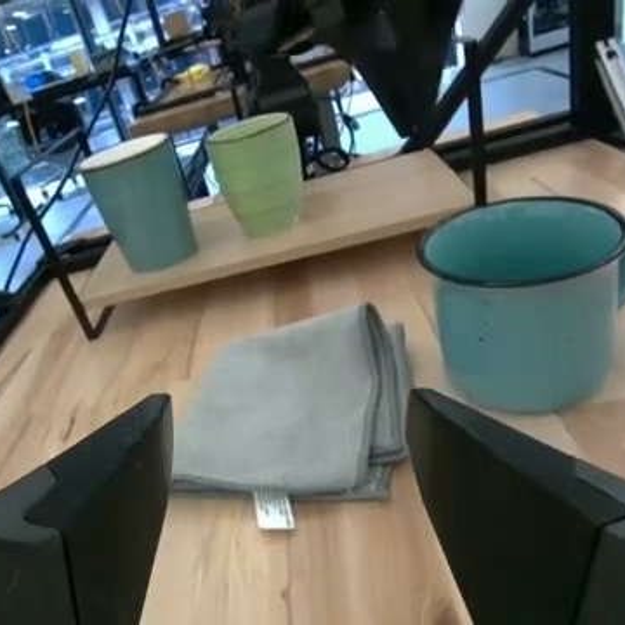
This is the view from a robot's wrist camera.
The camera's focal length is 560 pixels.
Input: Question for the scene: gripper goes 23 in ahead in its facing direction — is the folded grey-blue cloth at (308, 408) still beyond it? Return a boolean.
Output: false
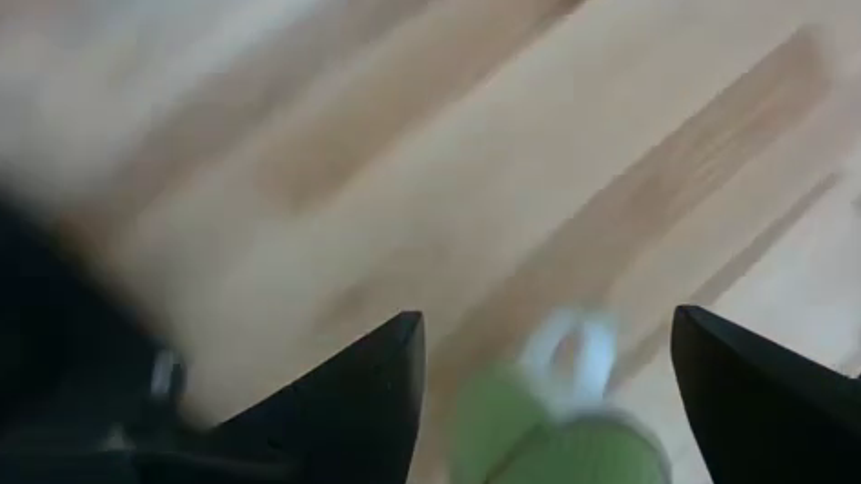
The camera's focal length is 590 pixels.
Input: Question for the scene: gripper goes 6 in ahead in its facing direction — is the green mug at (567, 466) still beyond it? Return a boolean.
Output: false
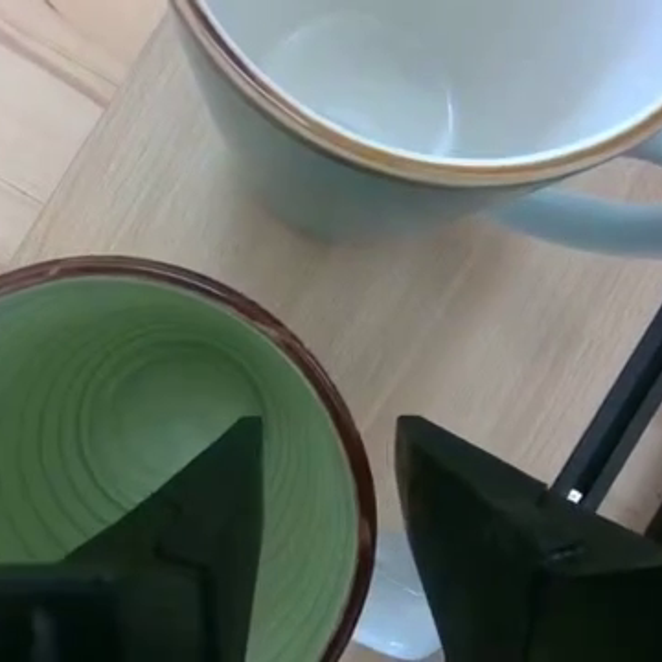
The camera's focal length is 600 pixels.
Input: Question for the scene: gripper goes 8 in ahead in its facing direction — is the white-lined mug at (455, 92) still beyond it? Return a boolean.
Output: false
